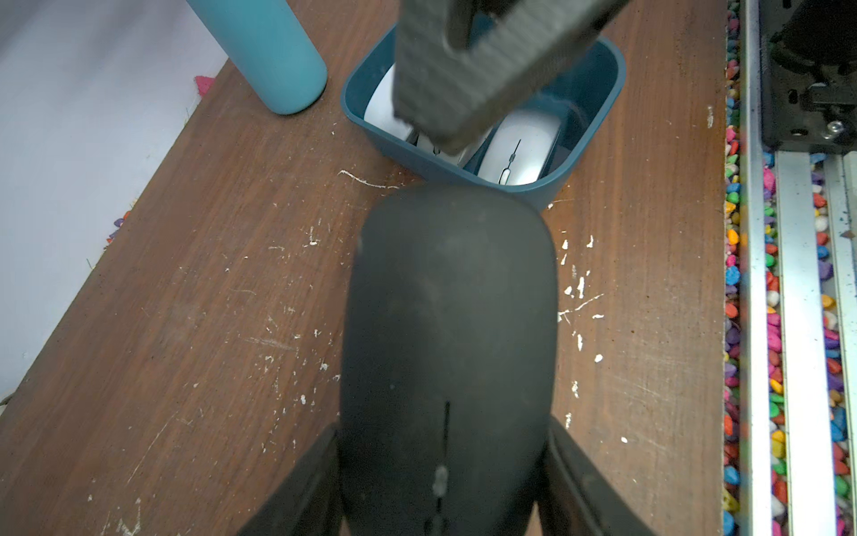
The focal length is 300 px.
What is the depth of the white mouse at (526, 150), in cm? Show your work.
Real size ≈ 5.5 cm
Opposite edges: (493, 136), (547, 159)
Apparent size = √((547 - 493)² + (159 - 136)²) = 59 px
Depth = focal length × real size / apparent size = 300 × 5.5 / 59 = 28.0 cm
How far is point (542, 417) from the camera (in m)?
0.077
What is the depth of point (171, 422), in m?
0.297
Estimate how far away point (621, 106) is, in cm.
30.1
